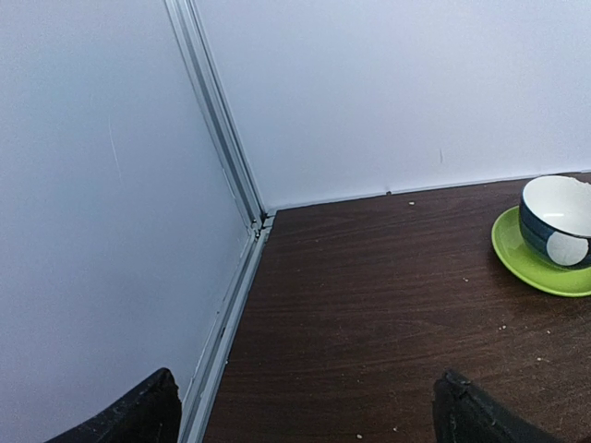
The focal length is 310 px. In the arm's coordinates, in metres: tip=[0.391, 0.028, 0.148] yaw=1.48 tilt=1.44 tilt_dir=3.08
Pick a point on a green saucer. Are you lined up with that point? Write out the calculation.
Green saucer: at (555, 281)
Where the gripper would land if lowered vertically: below the image
Gap right in the image: about 0.218 m
Gap up in the image: about 0.120 m
Image right, in the arm's axes = (cos(yaw), sin(yaw)) = (cos(1.48), sin(1.48)) = (0.091, 0.996)
Image up, in the arm's axes = (-sin(yaw), cos(yaw)) = (-0.996, 0.091)
Move = gap right * image right + gap up * image up = 0.218 * (0.091, 0.996) + 0.120 * (-0.996, 0.091) = (-0.100, 0.228) m
Target = tip + move = (0.391, 0.028) + (-0.100, 0.228) = (0.291, 0.256) m
Length of the move = sqrt((-0.100)^2 + 0.228^2) = 0.249 m
Lined up (within 0.02 m)? 0.249 >= 0.02, so no
